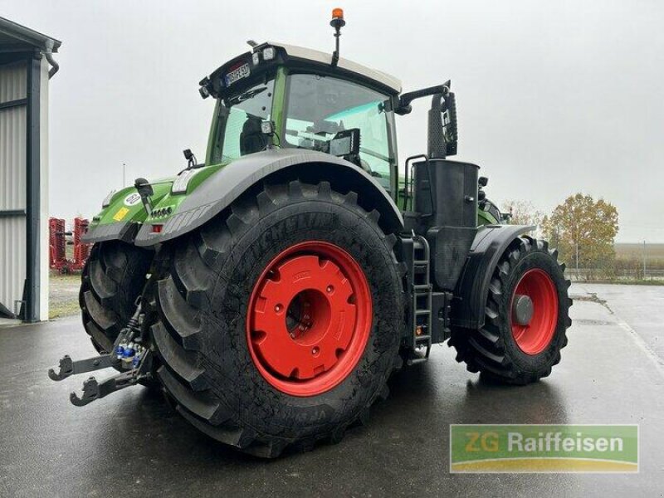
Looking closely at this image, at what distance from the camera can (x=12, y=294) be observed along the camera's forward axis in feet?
25.6

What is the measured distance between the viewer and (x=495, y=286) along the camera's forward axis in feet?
12.5

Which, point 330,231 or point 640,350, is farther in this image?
point 640,350

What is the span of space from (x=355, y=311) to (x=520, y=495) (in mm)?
1268

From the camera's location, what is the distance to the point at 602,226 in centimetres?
2366

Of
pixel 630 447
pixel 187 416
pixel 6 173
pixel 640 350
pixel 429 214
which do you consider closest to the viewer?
pixel 187 416

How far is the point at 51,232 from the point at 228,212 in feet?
55.4

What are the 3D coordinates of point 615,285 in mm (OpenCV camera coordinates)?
(10766, 1371, 17859)

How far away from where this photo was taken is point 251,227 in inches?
95.4

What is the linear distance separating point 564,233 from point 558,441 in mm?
23693

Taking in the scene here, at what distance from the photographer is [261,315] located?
8.17ft

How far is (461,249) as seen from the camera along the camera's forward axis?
3773 mm

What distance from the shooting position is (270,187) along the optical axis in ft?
8.49

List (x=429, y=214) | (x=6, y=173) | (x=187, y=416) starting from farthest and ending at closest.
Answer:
1. (x=6, y=173)
2. (x=429, y=214)
3. (x=187, y=416)

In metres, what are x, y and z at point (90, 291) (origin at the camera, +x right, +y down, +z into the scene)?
(-1.88, 0.33, 3.65)

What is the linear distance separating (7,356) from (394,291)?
453 cm

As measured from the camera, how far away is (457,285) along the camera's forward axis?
3.79 metres

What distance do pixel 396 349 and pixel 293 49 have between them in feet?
6.89

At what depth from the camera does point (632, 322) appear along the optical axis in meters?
7.89

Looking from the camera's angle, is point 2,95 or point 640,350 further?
point 2,95

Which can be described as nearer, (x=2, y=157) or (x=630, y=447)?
(x=630, y=447)

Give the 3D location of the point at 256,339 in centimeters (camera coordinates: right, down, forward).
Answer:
(-40, 48, 251)

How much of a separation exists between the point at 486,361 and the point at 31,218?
7175 millimetres
